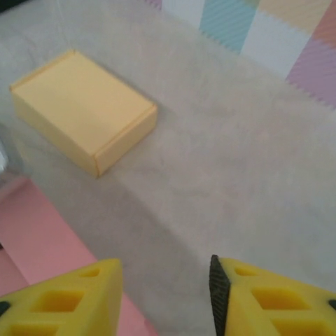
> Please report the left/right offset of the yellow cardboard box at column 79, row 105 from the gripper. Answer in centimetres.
From here, 10.2 centimetres left.
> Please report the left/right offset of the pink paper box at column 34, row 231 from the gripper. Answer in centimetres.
From here, 8.7 centimetres left.
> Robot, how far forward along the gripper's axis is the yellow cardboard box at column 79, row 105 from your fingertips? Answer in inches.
It's 10.1 inches.
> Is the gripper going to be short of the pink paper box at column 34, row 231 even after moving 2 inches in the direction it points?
yes
